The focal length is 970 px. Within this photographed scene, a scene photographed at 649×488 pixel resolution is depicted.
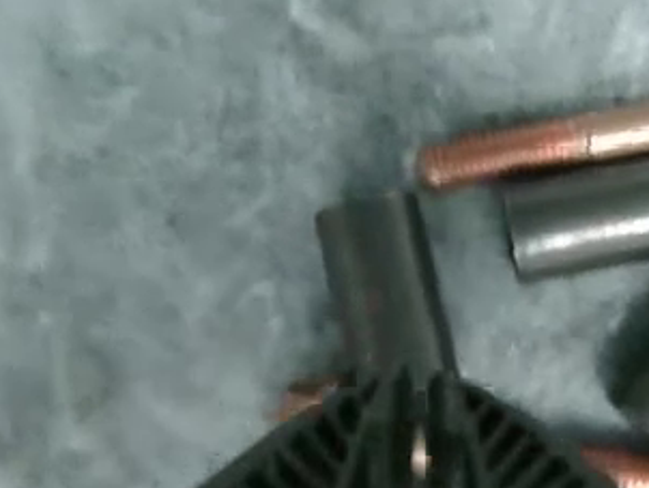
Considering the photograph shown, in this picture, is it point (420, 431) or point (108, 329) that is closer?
point (420, 431)

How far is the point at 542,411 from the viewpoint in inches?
6.42

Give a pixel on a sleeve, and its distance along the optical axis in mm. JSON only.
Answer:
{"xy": [613, 218], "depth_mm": 152}

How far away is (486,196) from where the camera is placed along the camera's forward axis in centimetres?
16.9

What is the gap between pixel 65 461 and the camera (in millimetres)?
174

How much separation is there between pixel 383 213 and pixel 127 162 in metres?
0.05

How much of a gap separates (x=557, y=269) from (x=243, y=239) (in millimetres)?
55

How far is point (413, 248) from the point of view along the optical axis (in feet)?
0.52

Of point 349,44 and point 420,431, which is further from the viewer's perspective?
point 349,44

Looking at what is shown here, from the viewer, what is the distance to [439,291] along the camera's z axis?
0.16 m

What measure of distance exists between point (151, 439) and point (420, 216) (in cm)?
5.9

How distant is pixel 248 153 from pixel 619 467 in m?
0.08

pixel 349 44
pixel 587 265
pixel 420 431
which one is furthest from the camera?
pixel 349 44

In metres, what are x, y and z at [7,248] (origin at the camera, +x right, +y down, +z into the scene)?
(-0.054, 0.001, 0.180)

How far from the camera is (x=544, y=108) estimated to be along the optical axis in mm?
169

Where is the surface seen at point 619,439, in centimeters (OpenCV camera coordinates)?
(5.0, 3.3, 16.0)

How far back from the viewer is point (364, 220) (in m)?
0.16

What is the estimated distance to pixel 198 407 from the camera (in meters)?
0.17
